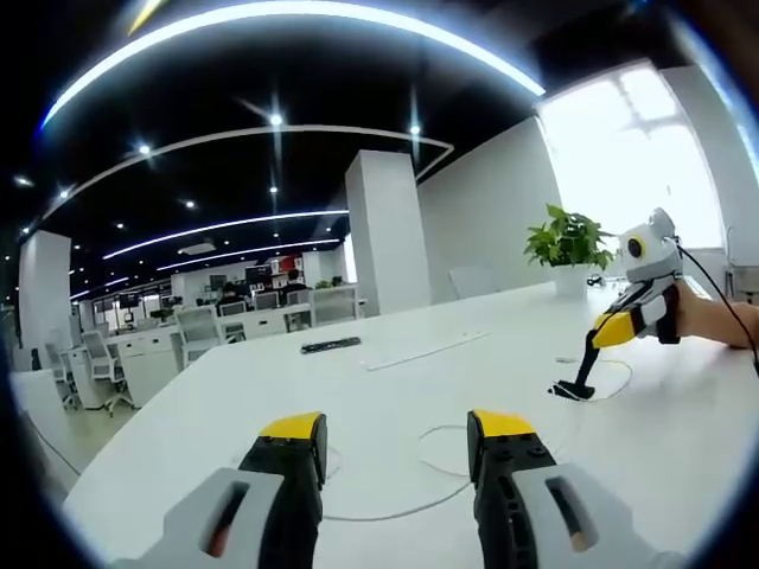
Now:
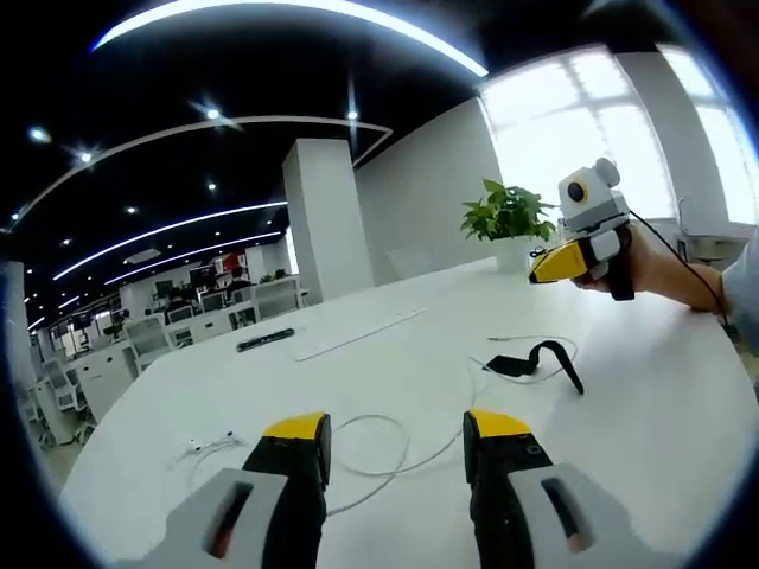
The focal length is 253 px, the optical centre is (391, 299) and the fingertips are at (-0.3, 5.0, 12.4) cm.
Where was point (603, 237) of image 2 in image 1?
[652, 304]
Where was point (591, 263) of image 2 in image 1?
[640, 328]
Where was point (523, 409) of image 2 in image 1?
[571, 428]
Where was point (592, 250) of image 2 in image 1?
[642, 318]
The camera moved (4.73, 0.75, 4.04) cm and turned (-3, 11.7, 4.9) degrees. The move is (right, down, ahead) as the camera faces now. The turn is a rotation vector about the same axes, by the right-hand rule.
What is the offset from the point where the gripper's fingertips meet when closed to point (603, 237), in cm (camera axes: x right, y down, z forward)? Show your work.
In image 1: (652, 304)
Lens distortion: too large to triangulate
Depth ≈ 14.9 cm
Right of the camera ≈ 17.4 cm
Down from the camera ≈ -5.1 cm
From the fingertips = (right, down, depth) − fingertips = (17.4, -5.1, 14.9) − (-0.3, 5.0, 12.4) = (17.7, -10.1, 2.5) cm
If I closed now, would that point be between the fingertips? no
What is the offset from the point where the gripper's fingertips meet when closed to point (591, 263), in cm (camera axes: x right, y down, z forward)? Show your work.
In image 1: (640, 328)
Lens distortion: too large to triangulate
Depth ≈ 15.8 cm
Right of the camera ≈ 16.3 cm
Down from the camera ≈ -2.9 cm
From the fingertips = (right, down, depth) − fingertips = (16.3, -2.9, 15.8) − (-0.3, 5.0, 12.4) = (16.6, -7.9, 3.4) cm
If I closed now, would that point be between the fingertips? no
